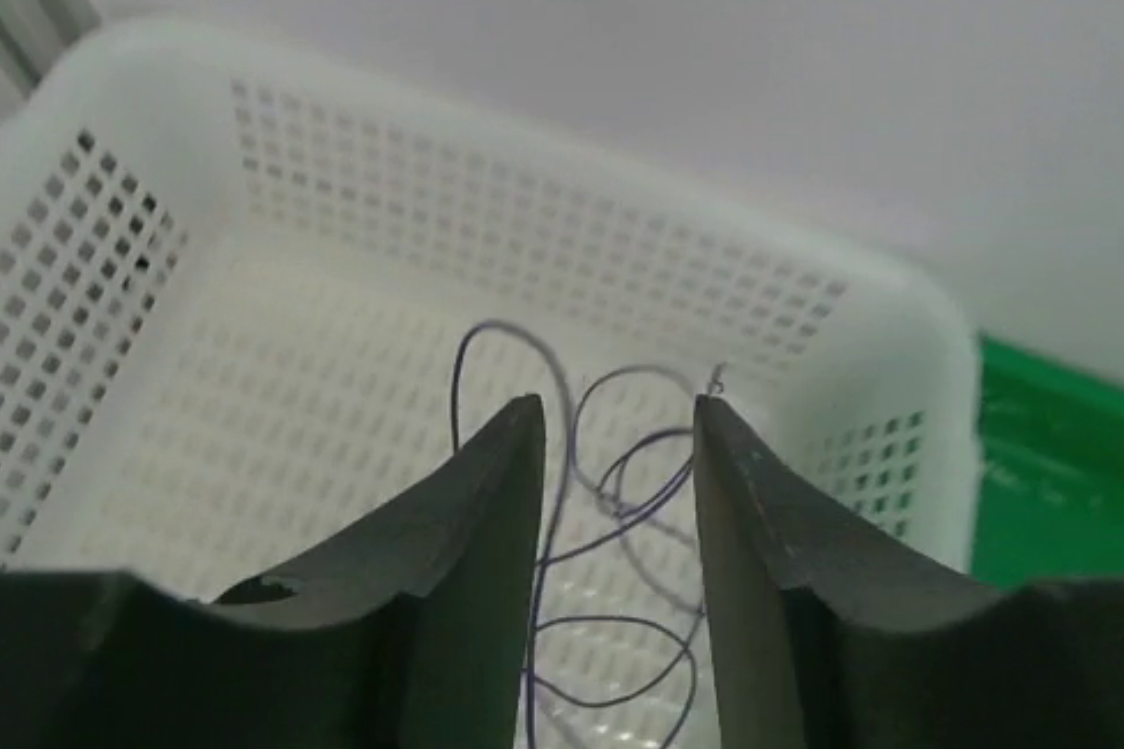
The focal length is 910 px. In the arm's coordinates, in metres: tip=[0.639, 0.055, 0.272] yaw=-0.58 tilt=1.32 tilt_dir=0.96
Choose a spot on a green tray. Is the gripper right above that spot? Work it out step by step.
Green tray: pixel (1104, 482)
Spot straight below the gripper: (538, 604)
Offset right in the picture: about 0.267 m
Offset up in the picture: about 0.060 m
Picture right, in the arm's axes = (cos(yaw), sin(yaw)) = (cos(-0.58), sin(-0.58)) = (0.836, -0.548)
Picture up, in the arm's axes = (-sin(yaw), cos(yaw)) = (0.548, 0.836)
Move = offset right * picture right + offset up * picture up = 0.267 * (0.836, -0.548) + 0.060 * (0.548, 0.836) = (0.256, -0.096) m
Target = tip + move = (0.639, 0.055) + (0.256, -0.096) = (0.895, -0.041) m
Distance to move = sqrt(0.256^2 + (-0.096)^2) = 0.273 m
Lined up (within 0.02 m)? 0.273 >= 0.02, so no
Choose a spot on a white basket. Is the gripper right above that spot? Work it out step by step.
White basket: pixel (183, 309)
Spot straight below the gripper: (538, 604)
Offset right in the picture: about -0.160 m
Offset up in the picture: about 0.118 m
Picture right, in the arm's axes = (cos(yaw), sin(yaw)) = (cos(-0.58), sin(-0.58)) = (0.836, -0.548)
Picture up, in the arm's axes = (-sin(yaw), cos(yaw)) = (0.548, 0.836)
Move = offset right * picture right + offset up * picture up = -0.160 * (0.836, -0.548) + 0.118 * (0.548, 0.836) = (-0.069, 0.186) m
Target = tip + move = (0.639, 0.055) + (-0.069, 0.186) = (0.570, 0.241) m
Distance to move = sqrt((-0.069)^2 + 0.186^2) = 0.198 m
Lined up (within 0.02 m)? 0.198 >= 0.02, so no
